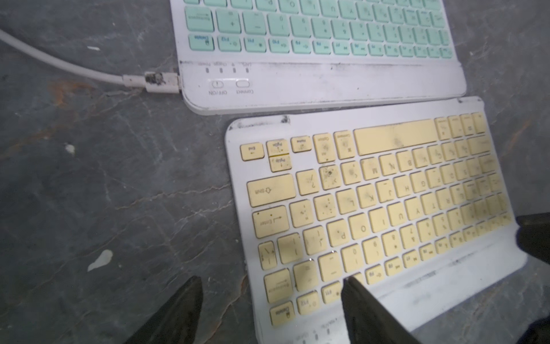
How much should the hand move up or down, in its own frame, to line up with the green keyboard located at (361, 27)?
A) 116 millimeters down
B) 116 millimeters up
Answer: B) 116 millimeters up
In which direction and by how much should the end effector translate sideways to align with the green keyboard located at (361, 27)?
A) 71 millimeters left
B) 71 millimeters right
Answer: B) 71 millimeters right
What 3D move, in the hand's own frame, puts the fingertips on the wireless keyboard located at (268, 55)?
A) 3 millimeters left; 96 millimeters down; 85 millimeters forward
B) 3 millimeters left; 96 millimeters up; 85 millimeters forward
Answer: B) 3 millimeters left; 96 millimeters up; 85 millimeters forward
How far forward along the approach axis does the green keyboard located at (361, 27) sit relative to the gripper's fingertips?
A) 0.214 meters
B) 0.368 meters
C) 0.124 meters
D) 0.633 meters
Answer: C) 0.124 meters
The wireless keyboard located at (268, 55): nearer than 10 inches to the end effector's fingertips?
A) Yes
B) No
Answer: A) Yes
